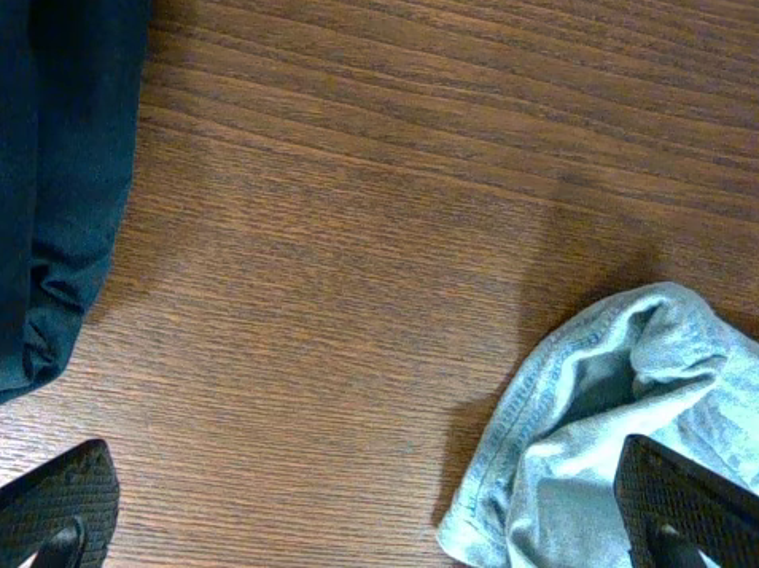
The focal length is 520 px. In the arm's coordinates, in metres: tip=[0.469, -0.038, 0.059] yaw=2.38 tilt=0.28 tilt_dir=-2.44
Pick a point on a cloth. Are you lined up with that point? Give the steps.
Cloth: at (646, 369)
Spot straight below the gripper: (363, 352)
Offset right in the image ≈ 0.081 m
Offset up in the image ≈ 0.000 m
Image right, in the arm's axes = (cos(yaw), sin(yaw)) = (cos(2.38), sin(2.38)) = (-0.724, 0.690)
Image up, in the arm's axes = (-sin(yaw), cos(yaw)) = (-0.690, -0.724)
Move = offset right × image right + offset up × image up = 0.081 × (-0.724, 0.690) + 0.000 × (-0.690, -0.724) = (-0.059, 0.056) m
Goal = tip + move = (0.469, -0.038) + (-0.059, 0.056) = (0.410, 0.018) m
Length of the move = √((-0.059)² + 0.056²) = 0.081 m
Lined up (within 0.02 m)? 0.081 ≥ 0.02, so no
